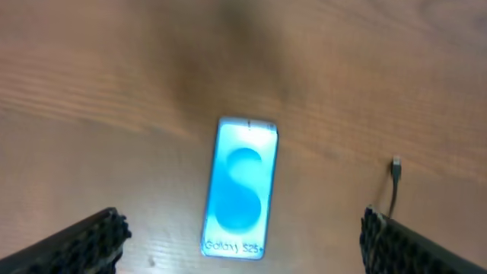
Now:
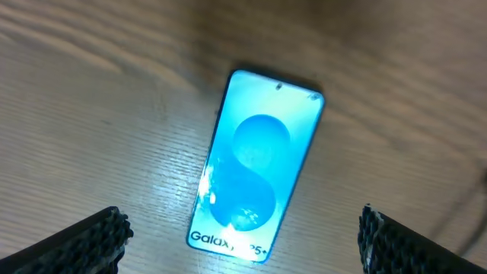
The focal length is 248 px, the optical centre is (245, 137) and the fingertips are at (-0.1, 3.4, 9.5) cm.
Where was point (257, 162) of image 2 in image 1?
[244, 179]
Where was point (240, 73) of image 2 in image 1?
[224, 120]
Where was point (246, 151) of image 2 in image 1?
[235, 173]
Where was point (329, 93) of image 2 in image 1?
[279, 129]
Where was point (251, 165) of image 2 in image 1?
[240, 182]
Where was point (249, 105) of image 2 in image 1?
[233, 142]
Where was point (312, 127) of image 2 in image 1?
[274, 151]
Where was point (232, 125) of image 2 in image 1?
[224, 157]
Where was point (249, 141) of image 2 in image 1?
[236, 166]
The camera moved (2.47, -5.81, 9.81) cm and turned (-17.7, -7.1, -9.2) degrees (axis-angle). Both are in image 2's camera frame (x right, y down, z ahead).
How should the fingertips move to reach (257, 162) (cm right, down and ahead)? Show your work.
In image 1: (244, 179)
Lens distortion: small
Corrected for the turn = (244, 179) rotated by (17.7, 7.1, 9.2) degrees = (274, 104)
Parallax in y = 104 − 162 = -58 px
Pixels from centre = 104 − 137 = -33 px
Depth = (focal length × move down − pixels from centre × move ahead) / parallax = (248 × (-5.81) − (-33) × 9.81) / (-58) = (-1440.88 − (-323.73)) / (-58) = -1117.15 / (-58) = 19.3 cm
Right of the camera = (x − centre x) × depth / focal length = (257 − 245) × 19.3 / 248 = 0.9 cm
Down from the camera = (y − centre y) × depth / focal length = (162 − 137) × 19.3 / 248 = 1.9 cm
From the fingertips = (right, down, depth) − fingertips = (0.9, 1.9, 19.3) − (-0.1, 3.4, 9.5) = (1.0, -1.5, 9.8) cm
Between the fingers? no
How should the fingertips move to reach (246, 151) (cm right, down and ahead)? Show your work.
In image 1: (235, 173)
Lens distortion: small
Corrected for the turn = (235, 173) rotated by (17.7, 7.1, 9.2) degrees = (266, 96)
Parallax in y = 96 − 151 = -55 px
Pixels from centre = 96 − 137 = -41 px
Depth = (focal length × move down − pixels from centre × move ahead) / parallax = (248 × (-5.81) − (-41) × 9.81) / (-55) = (-1440.88 − (-402.21)) / (-55) = -1038.67 / (-55) = 18.9 cm
Right of the camera = (x − centre x) × depth / focal length = (246 − 245) × 18.9 / 248 = 0.1 cm
Down from the camera = (y − centre y) × depth / focal length = (151 − 137) × 18.9 / 248 = 1.1 cm
From the fingertips = (right, down, depth) − fingertips = (0.1, 1.1, 18.9) − (-0.1, 3.4, 9.5) = (0.2, -2.3, 9.4) cm
Between the fingers? no
